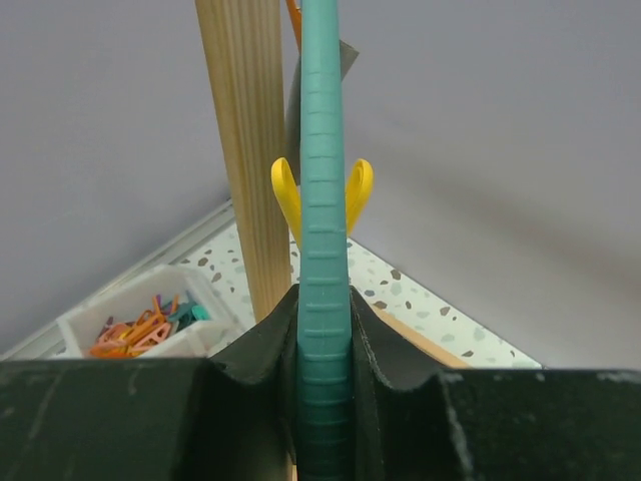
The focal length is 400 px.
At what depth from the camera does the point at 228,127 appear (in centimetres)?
24.3

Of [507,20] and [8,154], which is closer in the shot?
[507,20]

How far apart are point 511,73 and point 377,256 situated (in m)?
0.360

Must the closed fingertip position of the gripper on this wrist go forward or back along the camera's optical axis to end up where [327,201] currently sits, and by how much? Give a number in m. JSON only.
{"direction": "back", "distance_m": 0.042}

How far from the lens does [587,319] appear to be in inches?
18.31

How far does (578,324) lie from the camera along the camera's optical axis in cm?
47.8

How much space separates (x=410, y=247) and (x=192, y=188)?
388 millimetres

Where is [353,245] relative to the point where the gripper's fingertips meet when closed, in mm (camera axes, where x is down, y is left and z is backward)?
(-21, -44, -528)

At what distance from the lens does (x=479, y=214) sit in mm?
483

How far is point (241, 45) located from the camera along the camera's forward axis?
0.211m

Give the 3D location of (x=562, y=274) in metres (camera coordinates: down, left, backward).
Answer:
(0.032, -0.271, -0.453)

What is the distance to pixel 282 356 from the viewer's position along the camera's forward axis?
8.1 centimetres

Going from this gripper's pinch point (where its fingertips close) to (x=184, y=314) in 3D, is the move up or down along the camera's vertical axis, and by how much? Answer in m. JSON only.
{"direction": "down", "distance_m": 0.074}

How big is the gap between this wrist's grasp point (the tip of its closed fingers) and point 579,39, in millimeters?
323

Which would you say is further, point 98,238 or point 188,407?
point 98,238

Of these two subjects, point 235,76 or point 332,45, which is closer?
point 332,45

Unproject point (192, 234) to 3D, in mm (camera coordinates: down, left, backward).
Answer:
(-21, 242, -703)

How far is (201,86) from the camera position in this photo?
596 millimetres

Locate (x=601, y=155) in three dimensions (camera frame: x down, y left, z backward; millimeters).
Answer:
(-83, -248, -354)

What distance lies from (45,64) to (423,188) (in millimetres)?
460

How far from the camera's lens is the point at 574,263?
434mm

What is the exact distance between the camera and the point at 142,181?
60.4 centimetres

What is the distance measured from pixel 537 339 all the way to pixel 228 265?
470 mm

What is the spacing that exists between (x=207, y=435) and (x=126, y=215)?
653 millimetres

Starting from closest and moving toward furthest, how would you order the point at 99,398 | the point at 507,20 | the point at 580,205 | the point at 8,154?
the point at 99,398, the point at 507,20, the point at 580,205, the point at 8,154

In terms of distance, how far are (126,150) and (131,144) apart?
1.1cm

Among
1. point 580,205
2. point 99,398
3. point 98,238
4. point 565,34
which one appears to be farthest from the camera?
point 98,238
